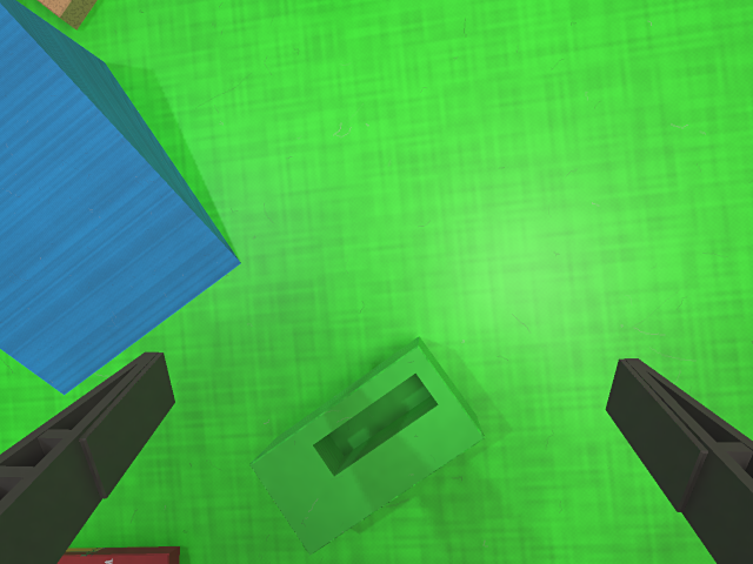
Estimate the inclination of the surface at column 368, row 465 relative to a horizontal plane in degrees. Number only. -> 0
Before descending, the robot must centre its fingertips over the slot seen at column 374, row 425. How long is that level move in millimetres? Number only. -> 27
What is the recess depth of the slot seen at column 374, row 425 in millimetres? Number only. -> 17
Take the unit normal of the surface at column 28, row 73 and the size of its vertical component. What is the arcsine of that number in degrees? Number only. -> 63
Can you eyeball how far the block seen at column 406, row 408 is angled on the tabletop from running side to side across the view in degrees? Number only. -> 36
